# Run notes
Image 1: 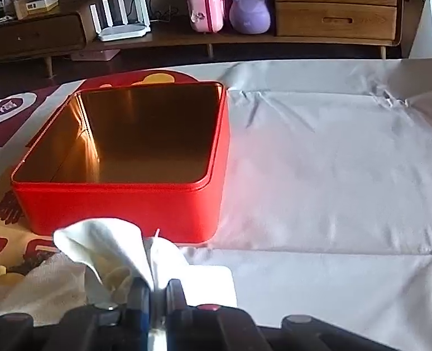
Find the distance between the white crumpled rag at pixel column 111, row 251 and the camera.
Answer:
14.1 cm
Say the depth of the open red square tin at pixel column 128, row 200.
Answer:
32.0 cm
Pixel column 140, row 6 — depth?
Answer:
177.3 cm
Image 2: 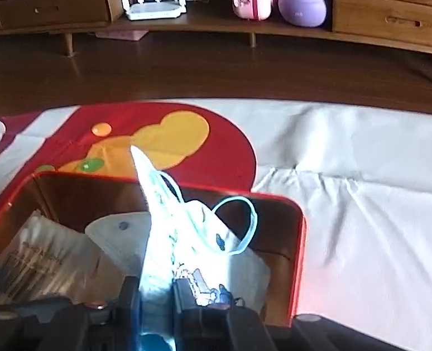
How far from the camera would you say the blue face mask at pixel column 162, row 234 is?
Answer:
13.7 cm
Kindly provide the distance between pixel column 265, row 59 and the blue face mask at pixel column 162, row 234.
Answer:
147.3 cm
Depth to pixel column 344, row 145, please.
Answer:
35.7 cm
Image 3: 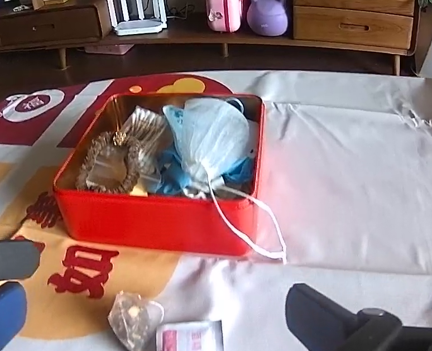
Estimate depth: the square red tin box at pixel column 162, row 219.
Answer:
33.7 cm
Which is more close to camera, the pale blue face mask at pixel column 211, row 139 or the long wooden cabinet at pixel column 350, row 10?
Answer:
the pale blue face mask
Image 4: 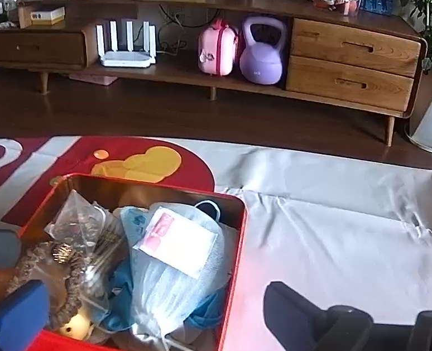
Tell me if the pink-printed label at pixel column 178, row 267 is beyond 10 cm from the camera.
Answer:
yes
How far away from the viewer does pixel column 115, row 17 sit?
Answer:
168.5 cm
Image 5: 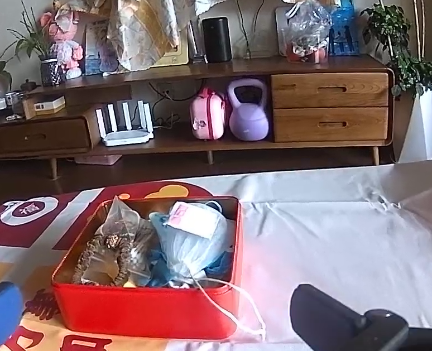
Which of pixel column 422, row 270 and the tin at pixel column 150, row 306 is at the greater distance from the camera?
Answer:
pixel column 422, row 270
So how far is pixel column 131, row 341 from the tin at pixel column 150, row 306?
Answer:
4.6 cm
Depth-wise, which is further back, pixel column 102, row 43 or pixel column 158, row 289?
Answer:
pixel column 102, row 43
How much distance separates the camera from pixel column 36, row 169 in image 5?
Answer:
213.0 cm
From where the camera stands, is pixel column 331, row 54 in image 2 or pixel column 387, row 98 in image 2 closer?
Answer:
pixel column 387, row 98 in image 2
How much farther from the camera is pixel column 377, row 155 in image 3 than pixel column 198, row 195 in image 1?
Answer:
14.4 cm
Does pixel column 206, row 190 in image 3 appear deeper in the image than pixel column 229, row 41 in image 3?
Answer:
no
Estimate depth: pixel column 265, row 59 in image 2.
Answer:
152.2 cm
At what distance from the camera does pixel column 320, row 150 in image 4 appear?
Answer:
153.0 cm
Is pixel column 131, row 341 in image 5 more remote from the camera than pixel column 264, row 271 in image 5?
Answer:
no
